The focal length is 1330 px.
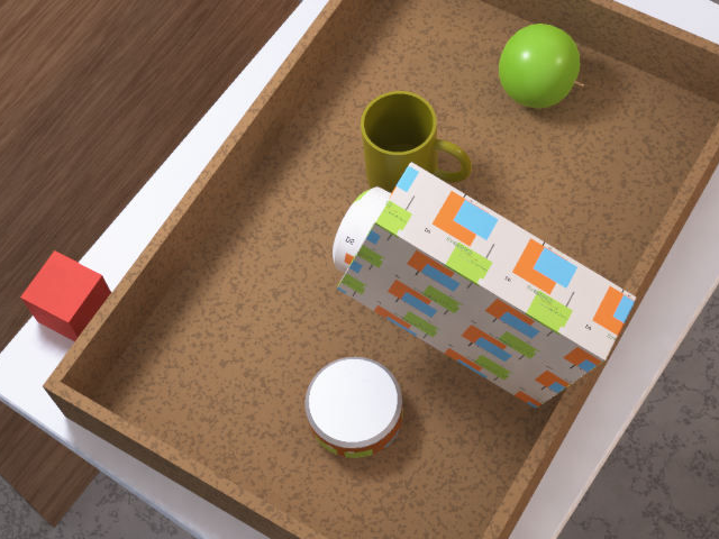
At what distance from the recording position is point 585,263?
1237 mm

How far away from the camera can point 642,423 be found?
2131 millimetres

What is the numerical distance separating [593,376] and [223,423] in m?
0.331

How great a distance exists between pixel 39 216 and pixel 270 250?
0.467 meters

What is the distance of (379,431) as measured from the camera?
113.9 centimetres

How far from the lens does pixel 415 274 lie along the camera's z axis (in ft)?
3.348

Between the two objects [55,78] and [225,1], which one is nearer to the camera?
[55,78]

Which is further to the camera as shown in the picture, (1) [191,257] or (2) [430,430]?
(1) [191,257]

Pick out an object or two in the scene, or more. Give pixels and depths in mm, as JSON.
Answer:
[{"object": "can", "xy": [354, 407], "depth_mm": 1150}, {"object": "box", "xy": [484, 290], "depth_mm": 981}, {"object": "mug", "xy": [403, 133], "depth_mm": 1286}, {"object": "cube", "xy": [65, 295], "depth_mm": 1200}]

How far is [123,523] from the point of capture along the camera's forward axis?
2.113 metres

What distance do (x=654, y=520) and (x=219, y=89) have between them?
3.084 feet

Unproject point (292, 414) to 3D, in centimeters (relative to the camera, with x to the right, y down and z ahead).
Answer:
(-6.0, 13.0, 118.8)

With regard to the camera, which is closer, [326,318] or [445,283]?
[445,283]

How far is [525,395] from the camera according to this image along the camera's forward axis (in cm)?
111.6

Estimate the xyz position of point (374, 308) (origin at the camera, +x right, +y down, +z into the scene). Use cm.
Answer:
(1.3, 3.3, 112.1)

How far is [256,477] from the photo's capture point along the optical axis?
45.83 inches

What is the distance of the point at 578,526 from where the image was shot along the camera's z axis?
6.771 ft

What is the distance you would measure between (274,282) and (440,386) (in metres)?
0.188
